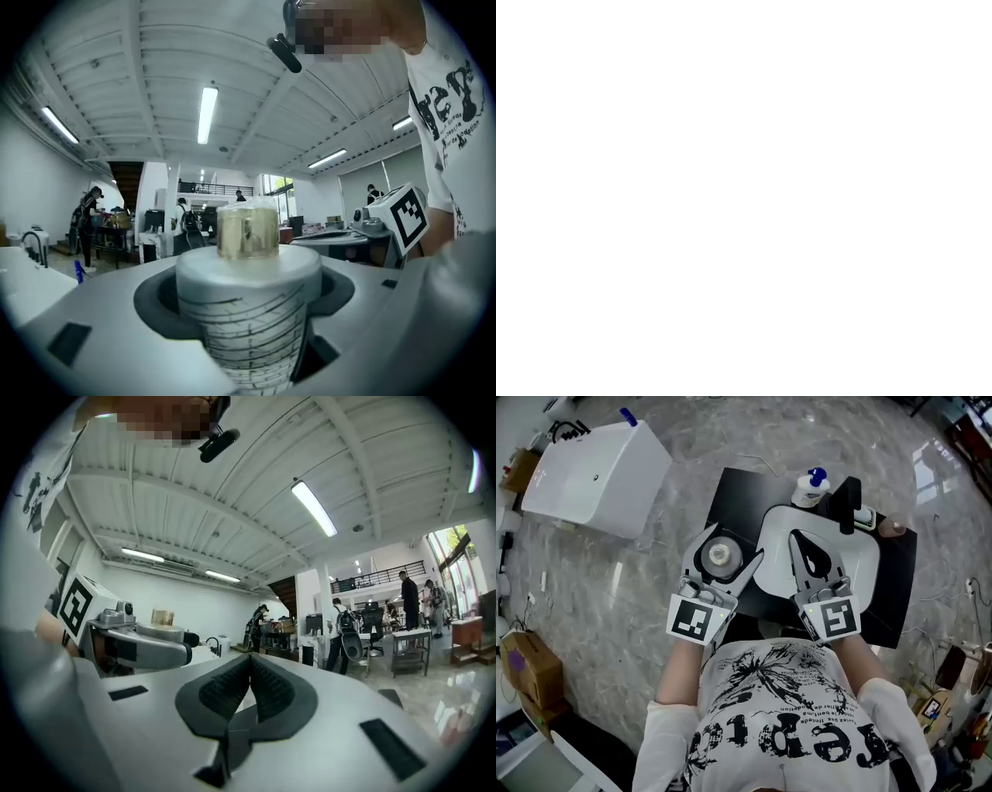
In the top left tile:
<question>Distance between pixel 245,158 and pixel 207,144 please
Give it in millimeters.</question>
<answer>1223</answer>
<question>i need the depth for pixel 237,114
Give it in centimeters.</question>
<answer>190.7</answer>
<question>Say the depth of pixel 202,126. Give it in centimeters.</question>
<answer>179.7</answer>
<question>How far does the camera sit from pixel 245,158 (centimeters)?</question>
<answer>352.7</answer>
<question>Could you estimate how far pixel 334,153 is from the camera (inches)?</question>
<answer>116.2</answer>
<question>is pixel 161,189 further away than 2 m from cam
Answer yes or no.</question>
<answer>yes</answer>
